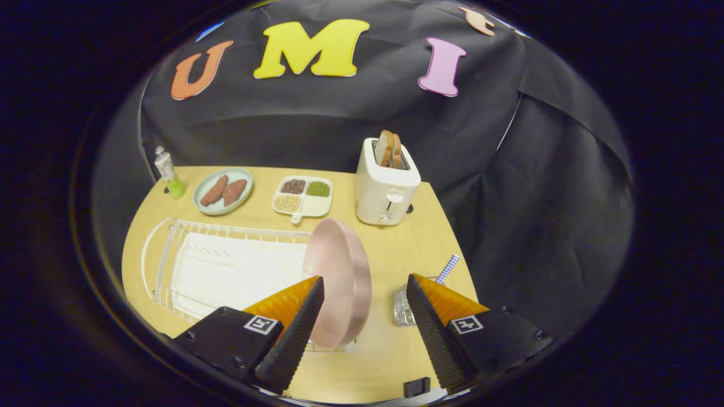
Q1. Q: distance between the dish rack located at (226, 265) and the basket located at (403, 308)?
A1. 37.9 cm

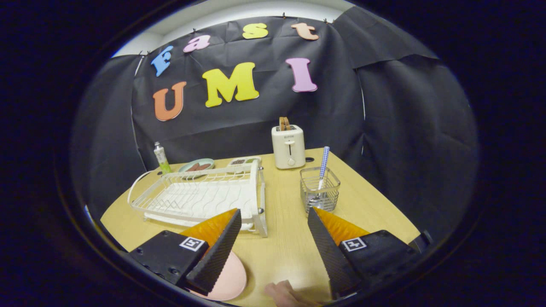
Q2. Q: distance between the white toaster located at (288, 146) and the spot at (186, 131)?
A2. 71.4 cm

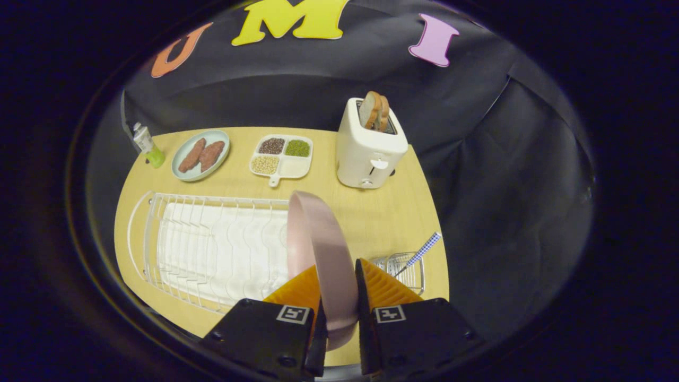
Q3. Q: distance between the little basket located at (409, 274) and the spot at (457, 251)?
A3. 57.1 cm

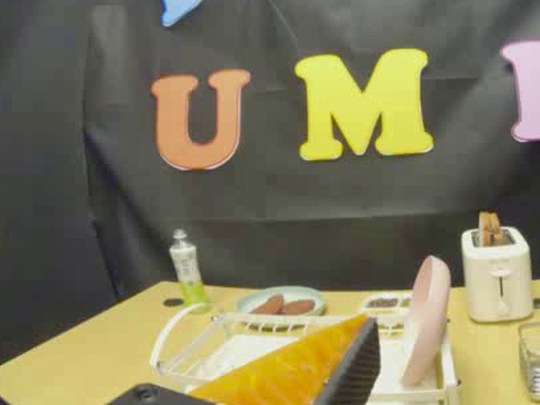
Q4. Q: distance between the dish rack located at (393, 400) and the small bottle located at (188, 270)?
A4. 60.8 cm

